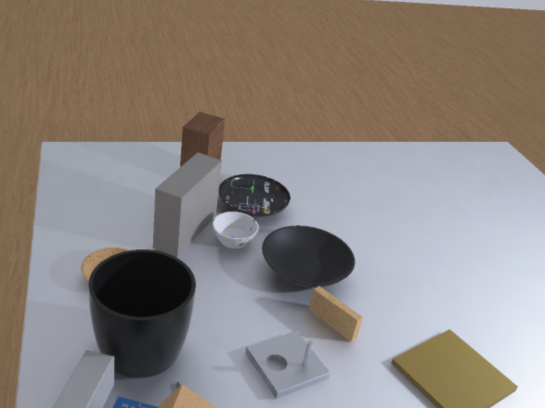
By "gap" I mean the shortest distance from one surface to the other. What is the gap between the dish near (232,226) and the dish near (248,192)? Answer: roughly 19 millimeters
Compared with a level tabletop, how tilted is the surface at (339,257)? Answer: roughly 41 deg
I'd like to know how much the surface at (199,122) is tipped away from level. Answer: roughly 0 deg
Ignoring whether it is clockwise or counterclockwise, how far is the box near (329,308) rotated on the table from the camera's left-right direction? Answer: roughly 44 deg
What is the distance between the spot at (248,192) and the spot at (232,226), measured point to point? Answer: roughly 104 millimeters
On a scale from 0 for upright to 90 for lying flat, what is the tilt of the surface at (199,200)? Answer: roughly 0 deg
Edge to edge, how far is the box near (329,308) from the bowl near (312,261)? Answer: roughly 11 millimeters
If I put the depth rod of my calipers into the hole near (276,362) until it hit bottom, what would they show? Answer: roughly 8 millimeters
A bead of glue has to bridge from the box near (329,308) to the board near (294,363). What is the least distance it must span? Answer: roughly 48 millimeters
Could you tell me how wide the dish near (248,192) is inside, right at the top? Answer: roughly 112 millimeters
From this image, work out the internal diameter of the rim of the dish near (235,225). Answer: roughly 63 millimeters
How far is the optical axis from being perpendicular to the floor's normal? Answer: roughly 33 deg
